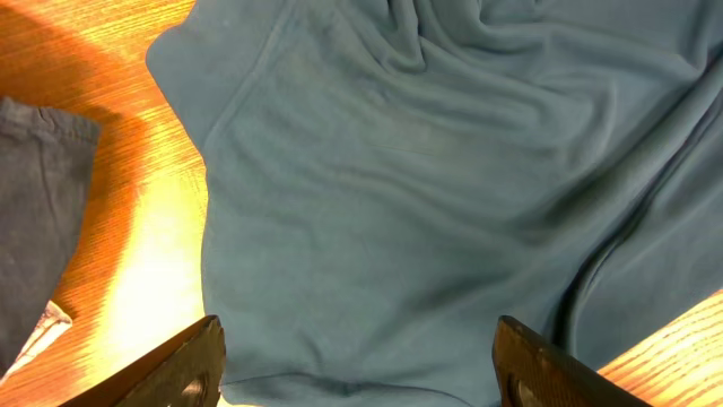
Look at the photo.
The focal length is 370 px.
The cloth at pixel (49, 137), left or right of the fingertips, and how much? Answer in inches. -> 6.7 in to the left
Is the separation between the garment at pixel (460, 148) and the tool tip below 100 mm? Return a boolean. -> False
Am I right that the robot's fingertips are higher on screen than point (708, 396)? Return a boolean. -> True
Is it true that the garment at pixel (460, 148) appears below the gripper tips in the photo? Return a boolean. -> False
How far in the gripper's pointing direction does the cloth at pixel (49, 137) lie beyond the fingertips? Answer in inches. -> 4.9 in
